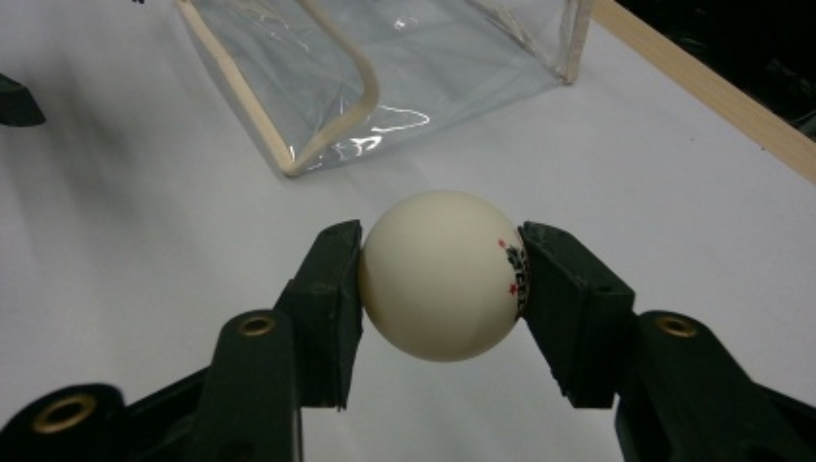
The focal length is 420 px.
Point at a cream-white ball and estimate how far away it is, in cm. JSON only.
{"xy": [437, 276], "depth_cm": 6.8}
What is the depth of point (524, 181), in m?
0.27
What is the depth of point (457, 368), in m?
0.20
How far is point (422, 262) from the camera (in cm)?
7.0
